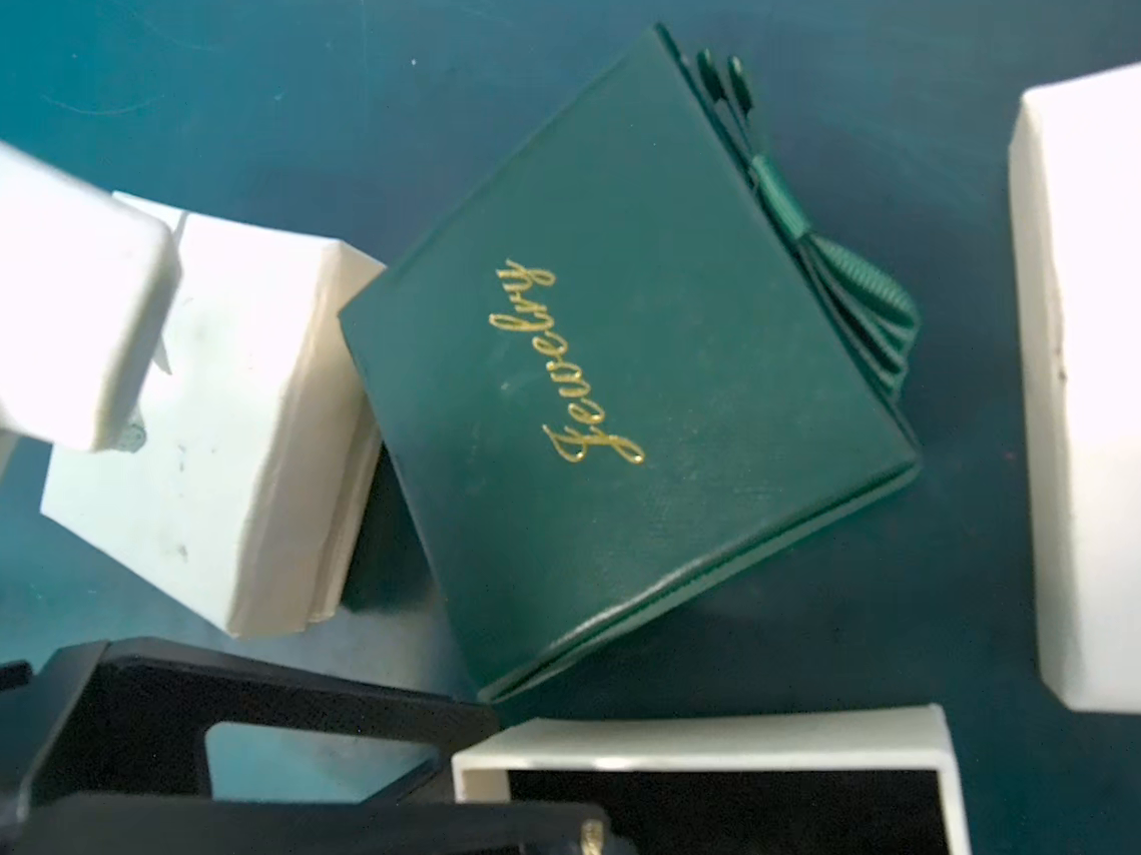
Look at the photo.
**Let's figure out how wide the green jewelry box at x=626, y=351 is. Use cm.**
My estimate is 8.6 cm.

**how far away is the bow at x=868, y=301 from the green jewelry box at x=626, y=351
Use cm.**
3.9 cm or so.

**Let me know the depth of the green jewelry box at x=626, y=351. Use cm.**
Approximately 11.7 cm.

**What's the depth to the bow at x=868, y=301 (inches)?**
Roughly 4.1 in.

